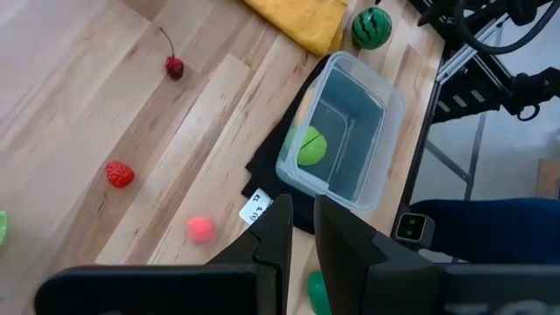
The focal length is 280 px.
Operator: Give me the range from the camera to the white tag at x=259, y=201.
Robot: 35.6 cm
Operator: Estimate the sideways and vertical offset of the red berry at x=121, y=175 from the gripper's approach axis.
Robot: left: 16.7 cm and down: 5.2 cm
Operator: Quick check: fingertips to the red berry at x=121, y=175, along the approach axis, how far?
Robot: 15.6 cm
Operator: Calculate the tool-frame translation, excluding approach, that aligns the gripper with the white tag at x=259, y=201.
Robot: left: 3.9 cm and down: 11.5 cm
